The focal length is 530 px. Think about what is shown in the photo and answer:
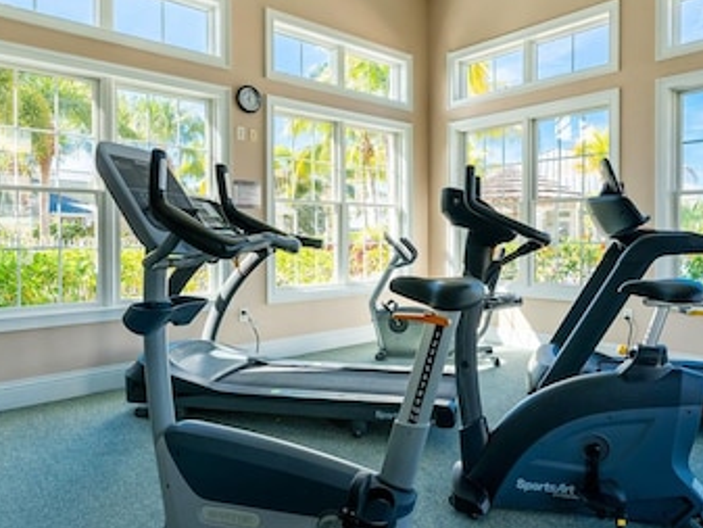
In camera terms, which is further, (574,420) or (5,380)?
(5,380)

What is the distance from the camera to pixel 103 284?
4125 millimetres

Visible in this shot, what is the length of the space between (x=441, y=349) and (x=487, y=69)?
5162 mm

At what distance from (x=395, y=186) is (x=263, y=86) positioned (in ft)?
6.32

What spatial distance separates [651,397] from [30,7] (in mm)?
4431

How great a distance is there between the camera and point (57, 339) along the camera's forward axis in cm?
389

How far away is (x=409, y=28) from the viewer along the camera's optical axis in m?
5.96

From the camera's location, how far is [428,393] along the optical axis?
1342mm

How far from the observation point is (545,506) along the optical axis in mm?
2187

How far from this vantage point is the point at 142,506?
2349 mm

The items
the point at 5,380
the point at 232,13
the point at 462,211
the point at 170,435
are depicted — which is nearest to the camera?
the point at 170,435

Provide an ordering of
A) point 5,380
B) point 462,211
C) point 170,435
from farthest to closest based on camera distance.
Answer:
point 5,380, point 462,211, point 170,435

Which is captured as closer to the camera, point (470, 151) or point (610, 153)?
point (610, 153)

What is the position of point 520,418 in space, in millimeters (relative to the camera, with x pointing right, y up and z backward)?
(674, -606, -2126)

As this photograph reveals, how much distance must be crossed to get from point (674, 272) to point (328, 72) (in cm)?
369

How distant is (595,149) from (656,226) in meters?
0.93

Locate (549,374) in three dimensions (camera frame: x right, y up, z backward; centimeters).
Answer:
(87, -48, -233)

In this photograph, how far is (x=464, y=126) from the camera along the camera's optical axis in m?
5.85

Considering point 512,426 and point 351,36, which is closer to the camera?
point 512,426

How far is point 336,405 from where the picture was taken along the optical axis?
120 inches

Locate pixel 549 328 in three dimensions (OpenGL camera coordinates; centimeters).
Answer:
(195, -62, -518)

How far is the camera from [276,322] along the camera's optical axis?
5013mm

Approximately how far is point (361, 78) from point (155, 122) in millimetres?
2317
